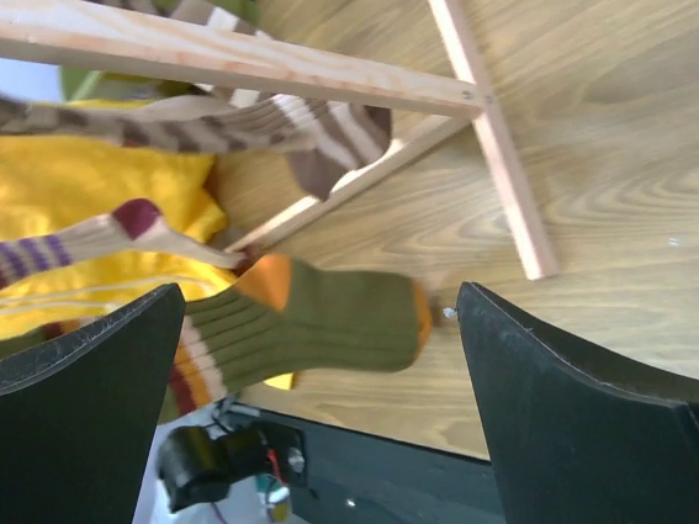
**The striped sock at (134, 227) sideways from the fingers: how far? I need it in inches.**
left: 7.8 in

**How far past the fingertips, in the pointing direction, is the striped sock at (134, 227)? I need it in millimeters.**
roughly 241 mm

